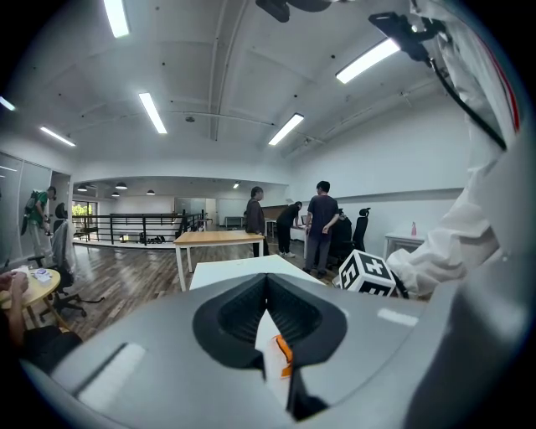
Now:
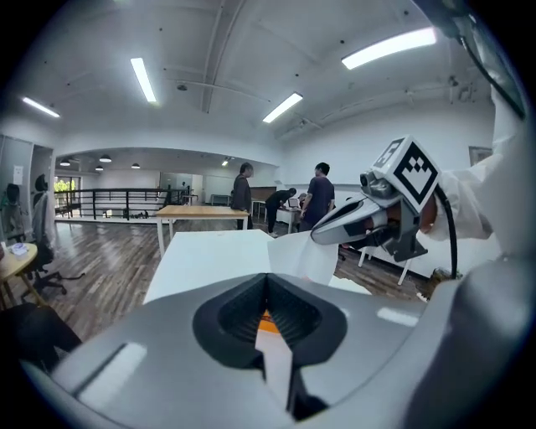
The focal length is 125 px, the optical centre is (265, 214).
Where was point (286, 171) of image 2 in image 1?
[295, 188]
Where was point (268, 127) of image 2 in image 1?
[274, 149]
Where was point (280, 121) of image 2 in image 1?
[285, 142]
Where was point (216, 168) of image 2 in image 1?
[228, 191]
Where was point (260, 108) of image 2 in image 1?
[264, 132]
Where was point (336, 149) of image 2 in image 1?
[341, 163]
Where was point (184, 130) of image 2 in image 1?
[195, 158]
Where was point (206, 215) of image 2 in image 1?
[222, 241]
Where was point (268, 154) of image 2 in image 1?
[277, 174]
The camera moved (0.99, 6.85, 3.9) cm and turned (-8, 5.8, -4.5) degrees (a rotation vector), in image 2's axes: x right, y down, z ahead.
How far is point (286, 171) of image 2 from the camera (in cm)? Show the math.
Match in image 1: (295, 188)
Lens distortion: small
Without the rotation = (295, 188) rotated by (8, -5.8, 4.5) degrees = (285, 172)
Disparity in x = 285 - 286 = -1 px, too small to triangulate
Depth ≈ 383.2 cm
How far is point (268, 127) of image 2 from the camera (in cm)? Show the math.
Match in image 1: (274, 149)
Lens distortion: too large to triangulate
Depth ≈ 333.7 cm
